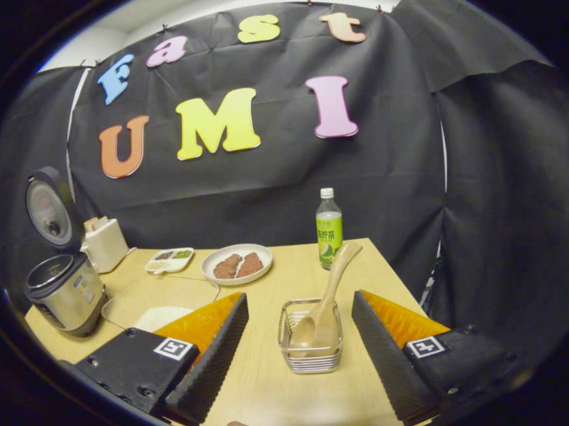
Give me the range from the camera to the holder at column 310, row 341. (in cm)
20.9 cm
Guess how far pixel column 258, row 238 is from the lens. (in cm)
85.7 cm
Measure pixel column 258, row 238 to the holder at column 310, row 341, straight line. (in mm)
665 mm
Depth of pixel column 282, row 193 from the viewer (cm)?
80.6 cm
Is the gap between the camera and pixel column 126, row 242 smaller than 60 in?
yep
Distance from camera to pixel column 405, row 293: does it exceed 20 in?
nope
